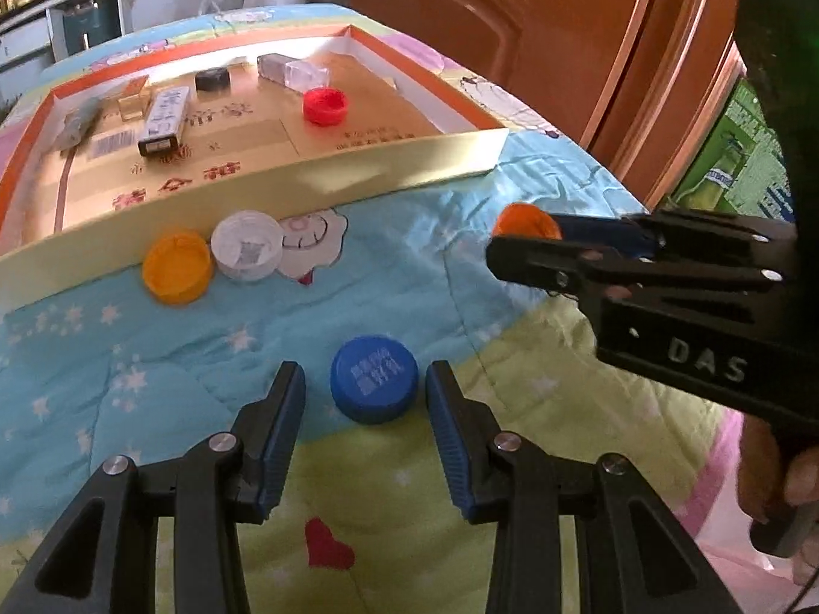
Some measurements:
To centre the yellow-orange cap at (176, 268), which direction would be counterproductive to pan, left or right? Right
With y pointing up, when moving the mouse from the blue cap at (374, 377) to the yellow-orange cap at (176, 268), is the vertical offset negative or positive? Positive
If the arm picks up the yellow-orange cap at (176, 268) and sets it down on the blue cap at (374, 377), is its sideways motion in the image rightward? Yes
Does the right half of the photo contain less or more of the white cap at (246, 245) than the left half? Less
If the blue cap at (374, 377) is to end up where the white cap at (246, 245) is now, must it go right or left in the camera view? Left
